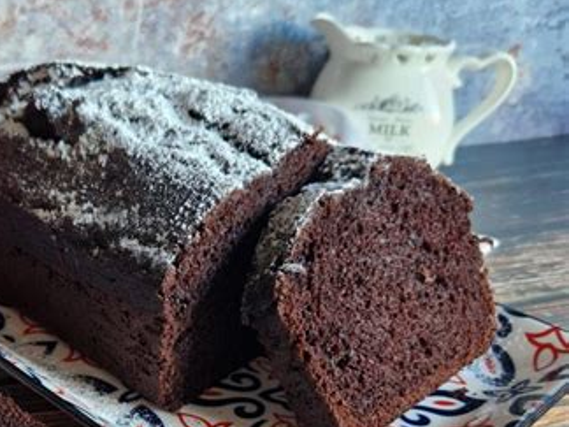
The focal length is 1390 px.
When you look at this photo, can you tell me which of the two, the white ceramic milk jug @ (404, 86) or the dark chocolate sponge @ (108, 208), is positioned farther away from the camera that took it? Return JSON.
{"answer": "white ceramic milk jug"}
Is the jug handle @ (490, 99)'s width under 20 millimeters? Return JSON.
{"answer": false}
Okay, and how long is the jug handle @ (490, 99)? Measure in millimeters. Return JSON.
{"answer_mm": 64}
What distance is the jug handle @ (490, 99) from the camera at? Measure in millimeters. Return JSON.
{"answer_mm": 734}
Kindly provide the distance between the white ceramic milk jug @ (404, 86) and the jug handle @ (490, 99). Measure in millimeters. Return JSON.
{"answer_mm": 53}
